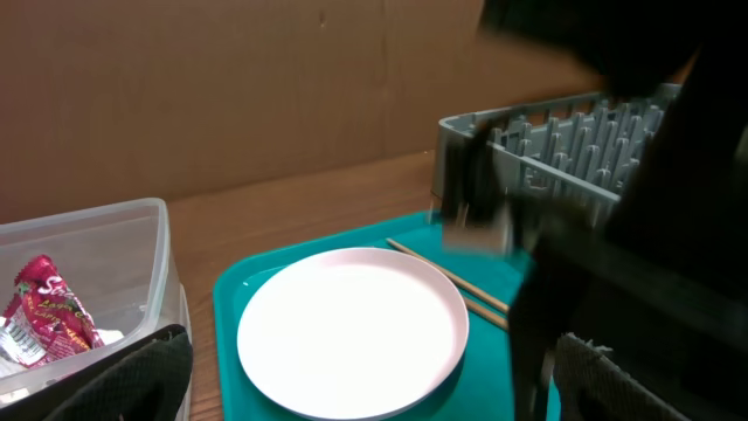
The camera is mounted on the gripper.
Q: my fingertips and the red wrapper at (48, 323), less than 330 millimeters apart? True or false?
A: true
Q: Please say whether the plate at (352, 335) lies to the right of the robot's hand. True or false?
A: false
Q: How much more forward travel do the fingers need to be level with the plate at (352, 335) (millimetres)? Reply in plain English.
A: Approximately 166 millimeters.
